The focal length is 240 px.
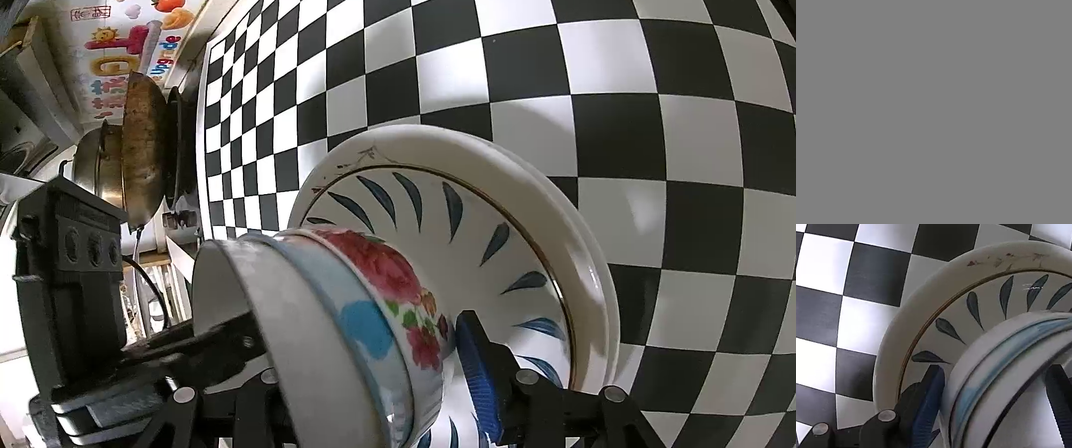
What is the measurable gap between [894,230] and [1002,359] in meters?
0.11

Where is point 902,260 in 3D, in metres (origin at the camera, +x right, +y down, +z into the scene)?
(-0.023, -0.050, 0.155)

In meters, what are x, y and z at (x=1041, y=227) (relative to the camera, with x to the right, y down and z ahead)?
(0.081, -0.085, 0.157)

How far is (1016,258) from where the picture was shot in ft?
0.40

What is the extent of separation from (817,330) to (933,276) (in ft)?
0.32

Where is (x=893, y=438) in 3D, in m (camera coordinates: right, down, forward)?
(-0.016, 0.036, 0.078)

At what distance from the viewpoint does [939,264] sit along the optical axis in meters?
0.16

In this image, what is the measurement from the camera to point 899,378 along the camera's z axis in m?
0.13

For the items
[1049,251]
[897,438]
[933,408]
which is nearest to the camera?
[897,438]

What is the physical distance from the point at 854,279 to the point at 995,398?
123 mm

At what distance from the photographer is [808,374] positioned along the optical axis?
6.50 inches

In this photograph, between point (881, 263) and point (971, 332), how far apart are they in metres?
0.08

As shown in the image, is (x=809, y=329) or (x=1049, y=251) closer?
(x=1049, y=251)

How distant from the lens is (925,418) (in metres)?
0.09

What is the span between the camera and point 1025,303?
0.14 metres

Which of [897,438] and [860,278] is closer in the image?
[897,438]

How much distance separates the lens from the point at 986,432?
6.9cm

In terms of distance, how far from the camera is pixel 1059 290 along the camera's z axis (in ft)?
0.44

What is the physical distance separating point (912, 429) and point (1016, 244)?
109mm

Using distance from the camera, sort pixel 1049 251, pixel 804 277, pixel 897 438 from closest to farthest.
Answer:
1. pixel 897 438
2. pixel 1049 251
3. pixel 804 277

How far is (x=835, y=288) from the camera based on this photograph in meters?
0.15

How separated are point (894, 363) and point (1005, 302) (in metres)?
0.07

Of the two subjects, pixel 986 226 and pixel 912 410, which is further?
pixel 986 226
